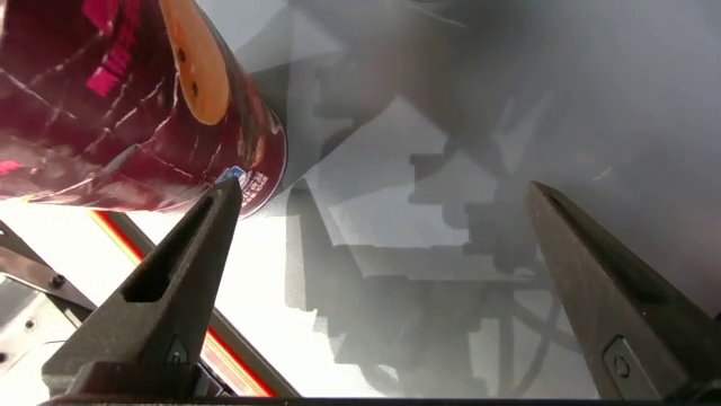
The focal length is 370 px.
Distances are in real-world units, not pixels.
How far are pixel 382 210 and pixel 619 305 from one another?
11.6cm

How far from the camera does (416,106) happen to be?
0.637 ft

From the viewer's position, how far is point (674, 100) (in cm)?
19.5

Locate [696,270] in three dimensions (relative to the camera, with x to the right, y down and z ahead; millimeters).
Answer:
(165, 34, 180)

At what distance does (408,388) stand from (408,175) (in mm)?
101

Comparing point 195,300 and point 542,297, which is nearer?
point 195,300

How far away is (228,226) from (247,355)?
0.092 metres

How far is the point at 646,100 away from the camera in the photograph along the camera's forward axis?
196 mm

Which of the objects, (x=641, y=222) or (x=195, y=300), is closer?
(x=195, y=300)

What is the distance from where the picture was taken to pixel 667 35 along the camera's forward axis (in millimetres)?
202

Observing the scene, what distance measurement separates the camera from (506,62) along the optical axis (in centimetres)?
20.0

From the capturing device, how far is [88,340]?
66 millimetres

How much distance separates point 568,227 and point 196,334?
0.318 feet

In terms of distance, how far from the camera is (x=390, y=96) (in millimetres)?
195

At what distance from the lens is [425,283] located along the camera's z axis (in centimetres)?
17.7

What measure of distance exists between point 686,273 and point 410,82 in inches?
6.56

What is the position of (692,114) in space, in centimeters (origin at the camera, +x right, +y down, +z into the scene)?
(17.5, -4.6, 19.3)

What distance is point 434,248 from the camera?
0.180 metres

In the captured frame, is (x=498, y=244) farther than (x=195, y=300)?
Yes

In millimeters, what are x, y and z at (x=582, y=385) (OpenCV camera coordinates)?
(103, 85, 169)

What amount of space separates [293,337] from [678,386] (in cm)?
14.2
